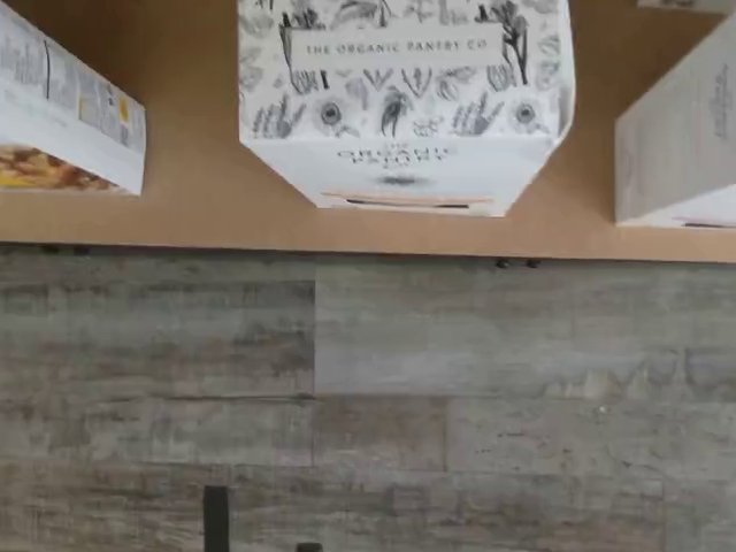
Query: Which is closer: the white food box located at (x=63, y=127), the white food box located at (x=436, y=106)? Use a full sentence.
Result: Of the two, the white food box located at (x=63, y=127) and the white food box located at (x=436, y=106), the one nearest the camera is the white food box located at (x=436, y=106).
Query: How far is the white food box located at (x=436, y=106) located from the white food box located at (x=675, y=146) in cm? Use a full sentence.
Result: Going straight from the white food box located at (x=436, y=106) to the white food box located at (x=675, y=146) covers 13.4 cm.
